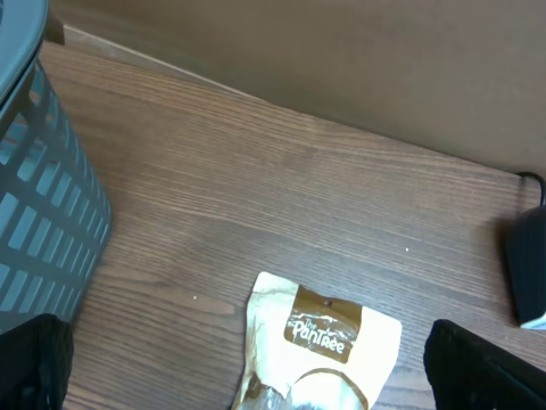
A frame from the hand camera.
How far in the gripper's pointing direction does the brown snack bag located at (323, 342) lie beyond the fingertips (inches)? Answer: roughly 7.5 inches
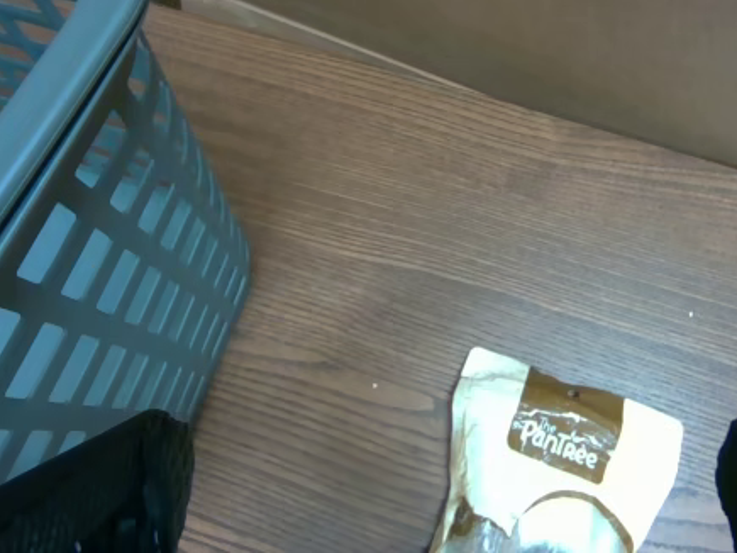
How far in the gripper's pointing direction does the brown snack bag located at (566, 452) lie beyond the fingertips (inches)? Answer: roughly 7.6 inches
